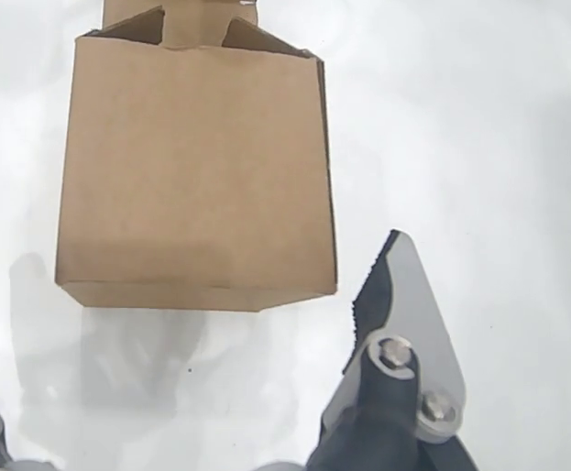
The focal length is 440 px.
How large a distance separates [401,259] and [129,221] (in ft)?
0.235

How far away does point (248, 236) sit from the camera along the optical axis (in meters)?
0.132

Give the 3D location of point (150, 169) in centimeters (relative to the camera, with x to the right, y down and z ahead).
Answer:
(-3.9, -1.9, 12.6)

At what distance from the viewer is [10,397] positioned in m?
0.161

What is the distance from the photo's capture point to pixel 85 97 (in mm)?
123

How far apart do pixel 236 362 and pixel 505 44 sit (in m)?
0.260

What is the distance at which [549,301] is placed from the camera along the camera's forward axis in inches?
10.41

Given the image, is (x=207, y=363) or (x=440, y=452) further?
(x=207, y=363)

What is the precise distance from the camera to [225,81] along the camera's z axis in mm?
142

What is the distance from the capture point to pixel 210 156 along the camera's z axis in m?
0.134

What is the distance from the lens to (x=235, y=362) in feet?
0.652

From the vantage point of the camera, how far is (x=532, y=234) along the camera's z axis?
10.75 inches

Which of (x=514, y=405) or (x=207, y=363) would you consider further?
(x=514, y=405)

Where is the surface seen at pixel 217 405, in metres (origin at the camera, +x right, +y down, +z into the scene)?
(-0.029, 0.073, 0.192)

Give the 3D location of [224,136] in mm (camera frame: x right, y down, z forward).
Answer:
(-19, -31, 137)

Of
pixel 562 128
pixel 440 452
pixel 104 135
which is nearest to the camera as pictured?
pixel 440 452

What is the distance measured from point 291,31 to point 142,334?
187mm

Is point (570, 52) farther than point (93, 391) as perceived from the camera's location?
Yes

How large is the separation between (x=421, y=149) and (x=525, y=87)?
91 millimetres

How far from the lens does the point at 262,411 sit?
7.79 inches

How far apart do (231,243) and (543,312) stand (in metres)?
0.199

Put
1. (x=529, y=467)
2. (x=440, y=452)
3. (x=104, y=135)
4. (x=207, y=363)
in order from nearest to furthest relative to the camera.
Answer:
(x=440, y=452)
(x=104, y=135)
(x=207, y=363)
(x=529, y=467)

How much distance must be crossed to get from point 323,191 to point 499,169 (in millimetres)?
170
